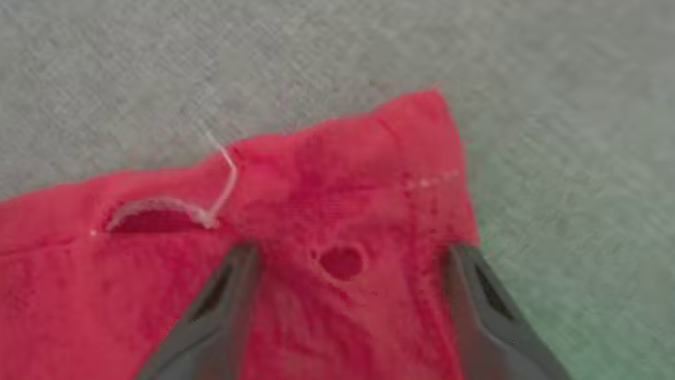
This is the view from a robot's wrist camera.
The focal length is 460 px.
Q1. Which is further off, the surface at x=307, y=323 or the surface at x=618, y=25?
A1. surface at x=618, y=25

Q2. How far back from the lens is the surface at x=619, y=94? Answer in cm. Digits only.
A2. 13.1

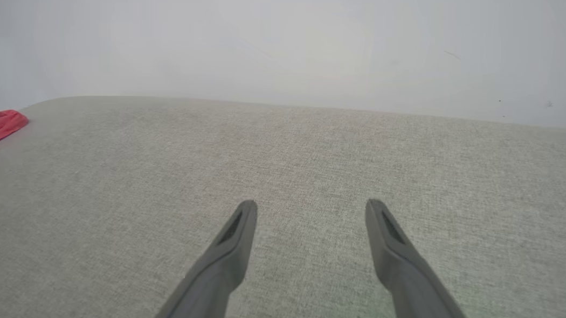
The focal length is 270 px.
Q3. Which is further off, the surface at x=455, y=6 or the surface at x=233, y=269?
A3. surface at x=455, y=6

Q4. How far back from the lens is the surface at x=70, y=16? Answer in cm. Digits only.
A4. 56.2

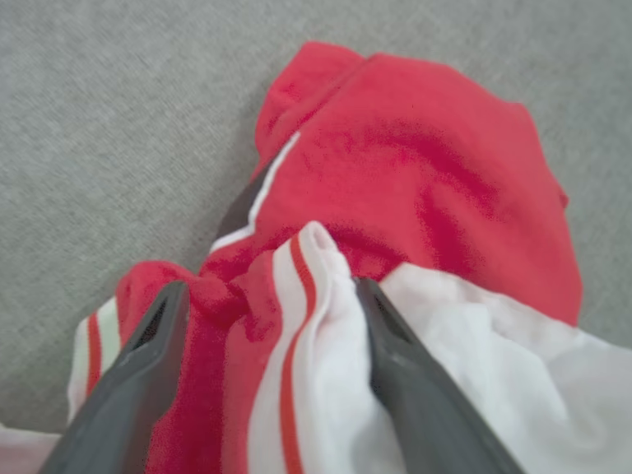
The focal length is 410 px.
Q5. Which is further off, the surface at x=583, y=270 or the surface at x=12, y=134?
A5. surface at x=583, y=270

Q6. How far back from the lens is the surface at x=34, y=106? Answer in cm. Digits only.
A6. 14.6

